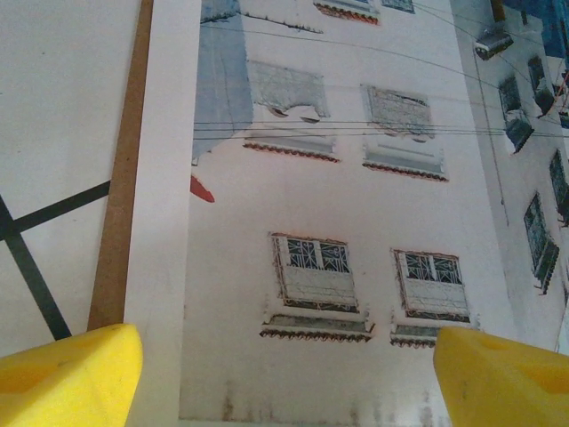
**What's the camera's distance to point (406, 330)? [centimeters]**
Its depth is about 12.2 centimeters.

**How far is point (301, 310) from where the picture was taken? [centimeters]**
Estimated at 11.3 centimeters.

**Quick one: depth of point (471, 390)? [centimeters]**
Roughly 7.8 centimeters from the viewpoint.

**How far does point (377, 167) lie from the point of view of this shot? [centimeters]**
About 13.5 centimeters.

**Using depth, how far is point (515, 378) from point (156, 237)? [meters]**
0.095 meters or so.

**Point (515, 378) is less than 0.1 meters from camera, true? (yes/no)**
yes

